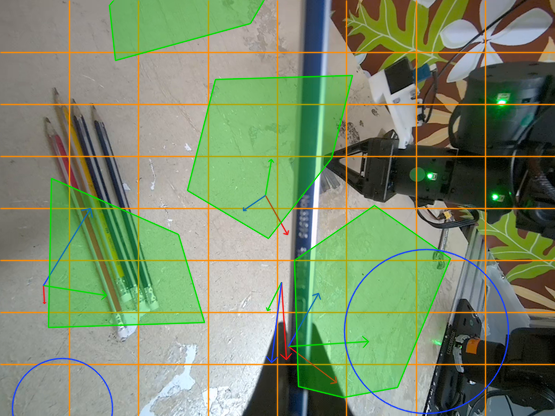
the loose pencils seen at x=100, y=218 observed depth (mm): 215
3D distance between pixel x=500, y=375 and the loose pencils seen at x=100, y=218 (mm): 551
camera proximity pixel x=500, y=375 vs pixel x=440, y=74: pixel x=500, y=375
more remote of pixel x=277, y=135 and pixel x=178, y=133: pixel x=277, y=135
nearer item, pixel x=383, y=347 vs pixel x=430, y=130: pixel x=383, y=347
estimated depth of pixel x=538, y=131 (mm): 170
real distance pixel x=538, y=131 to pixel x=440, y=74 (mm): 361
